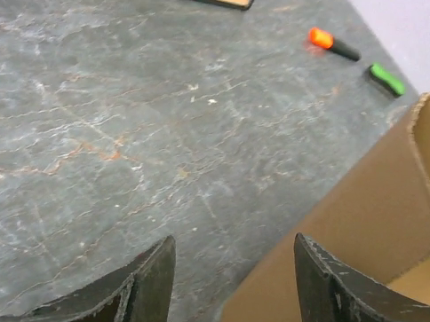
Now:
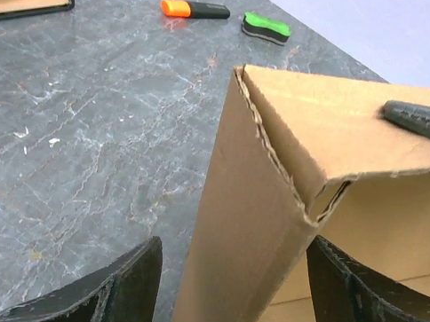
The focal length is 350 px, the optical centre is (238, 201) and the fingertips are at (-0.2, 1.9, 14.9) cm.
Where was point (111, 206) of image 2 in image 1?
[238, 163]
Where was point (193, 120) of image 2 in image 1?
[309, 128]
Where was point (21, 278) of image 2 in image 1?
[171, 183]
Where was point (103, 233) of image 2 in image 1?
[228, 180]
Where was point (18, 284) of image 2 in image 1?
[168, 186]
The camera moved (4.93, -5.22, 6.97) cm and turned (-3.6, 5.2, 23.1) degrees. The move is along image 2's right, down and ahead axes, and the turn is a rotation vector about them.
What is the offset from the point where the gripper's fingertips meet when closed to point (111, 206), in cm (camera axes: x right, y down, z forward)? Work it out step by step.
Match in image 1: (238, 163)
Lens distortion: small
Without the rotation = (238, 163) rotated by (3.6, -5.2, -23.1) degrees = (187, 150)
Disparity in x = 187 - 111 = 76 px
Pixels from centre = 187 - 238 = -51 px
Depth = (focal length · move right - pixels from centre · move ahead) / disparity = (350 · 4.93 - (-51) · 6.97) / 76 = (1725.5 - (-355.47)) / 76 = 2080.97 / 76 = 27.4 cm
Right of the camera = (x - centre x) · depth / focal length = (111 - 238) · 27.4 / 350 = -9.9 cm
Down from the camera = (y - centre y) · depth / focal length = (206 - 201) · 27.4 / 350 = 0.4 cm
Offset = (right, down, depth) - fingertips = (-9.9, 0.4, 27.4) - (-0.2, 1.9, 14.9) = (-9.7, -1.5, 12.5) cm
Between the fingers? no
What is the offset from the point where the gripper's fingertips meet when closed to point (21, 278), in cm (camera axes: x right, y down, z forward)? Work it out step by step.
Match in image 1: (171, 183)
Lens distortion: small
Without the rotation = (171, 183) rotated by (3.6, -5.2, -23.1) degrees = (132, 196)
Disparity in x = 132 - 21 = 111 px
Pixels from centre = 132 - 238 = -106 px
Depth = (focal length · move right - pixels from centre · move ahead) / disparity = (350 · 4.93 - (-106) · 6.97) / 111 = (1725.5 - (-738.82)) / 111 = 2464.32 / 111 = 22.2 cm
Right of the camera ≈ -13.9 cm
Down from the camera ≈ 5.0 cm
Offset = (right, down, depth) - fingertips = (-13.9, 5.0, 22.2) - (-0.2, 1.9, 14.9) = (-13.7, 3.1, 7.3) cm
Between the fingers? no
